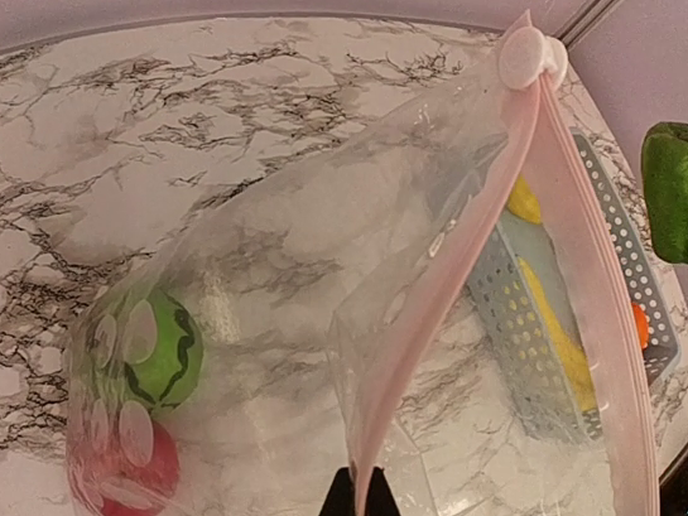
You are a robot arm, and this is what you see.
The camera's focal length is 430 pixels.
**From pixel (384, 141), how far is pixel (30, 124) (inches)?**
14.1

**depth of pixel (251, 119)
Measure in inches.**
15.5

**Depth reading at pixel (34, 509) (inches)?**
8.7

**depth of pixel (0, 292)
Measure in inches.**
10.5

**What's nearer the camera in this picture, pixel (115, 413) or pixel (384, 141)?**
pixel (115, 413)

**Between pixel (0, 292) and pixel (115, 413), what's the distance (inches)?**
5.6

